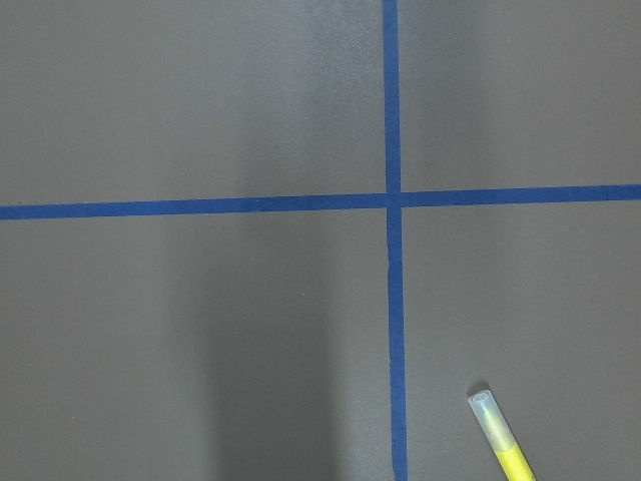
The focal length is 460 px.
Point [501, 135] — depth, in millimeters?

304

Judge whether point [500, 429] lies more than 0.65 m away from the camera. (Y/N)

N

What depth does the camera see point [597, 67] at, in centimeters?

29.8

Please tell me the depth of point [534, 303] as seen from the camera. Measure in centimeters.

30.2

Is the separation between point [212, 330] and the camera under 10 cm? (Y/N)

N

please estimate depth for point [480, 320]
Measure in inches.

12.0

